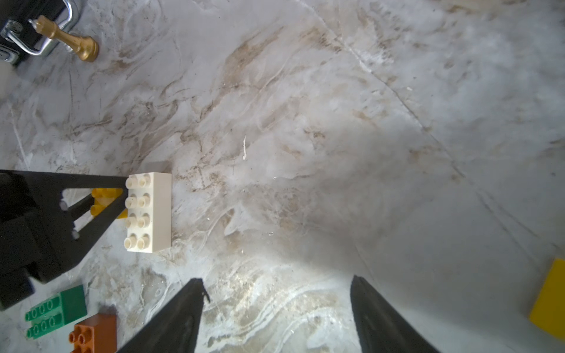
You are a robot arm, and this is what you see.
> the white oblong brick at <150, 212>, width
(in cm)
It measures about 3.8 cm.
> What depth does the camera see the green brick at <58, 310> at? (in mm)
I'd estimate 207 mm.
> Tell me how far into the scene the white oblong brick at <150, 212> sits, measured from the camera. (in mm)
168 mm.
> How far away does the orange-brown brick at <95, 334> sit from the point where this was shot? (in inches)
Maybe 7.3 in.
